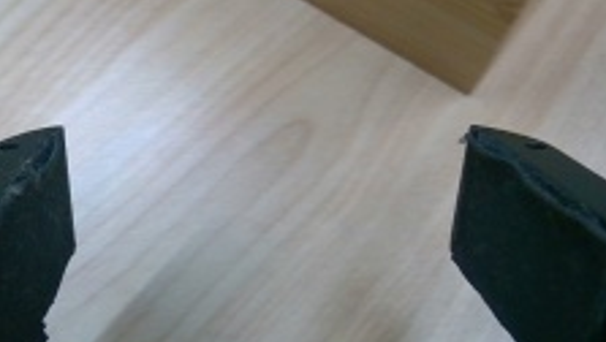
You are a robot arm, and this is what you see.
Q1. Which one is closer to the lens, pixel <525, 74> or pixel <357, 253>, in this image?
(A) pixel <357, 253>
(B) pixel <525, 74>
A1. (A) pixel <357, 253>

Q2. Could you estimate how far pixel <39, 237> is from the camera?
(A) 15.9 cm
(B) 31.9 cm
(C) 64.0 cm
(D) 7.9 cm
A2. (D) 7.9 cm

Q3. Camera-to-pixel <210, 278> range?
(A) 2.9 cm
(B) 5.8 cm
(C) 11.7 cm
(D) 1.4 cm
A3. (C) 11.7 cm

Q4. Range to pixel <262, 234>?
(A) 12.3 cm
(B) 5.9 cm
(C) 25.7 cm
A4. (A) 12.3 cm

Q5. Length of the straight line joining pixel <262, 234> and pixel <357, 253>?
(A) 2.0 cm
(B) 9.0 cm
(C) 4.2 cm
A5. (A) 2.0 cm

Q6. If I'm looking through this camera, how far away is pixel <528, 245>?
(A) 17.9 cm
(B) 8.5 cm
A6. (B) 8.5 cm

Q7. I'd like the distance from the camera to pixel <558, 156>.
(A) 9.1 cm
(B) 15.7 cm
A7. (A) 9.1 cm

